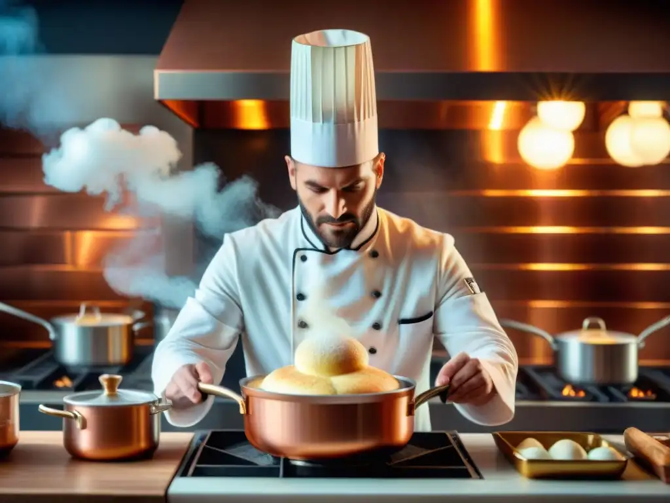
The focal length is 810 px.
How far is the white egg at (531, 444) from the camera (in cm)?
161.6
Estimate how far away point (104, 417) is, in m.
1.564
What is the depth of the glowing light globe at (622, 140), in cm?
348.8
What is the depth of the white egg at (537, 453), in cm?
152.3
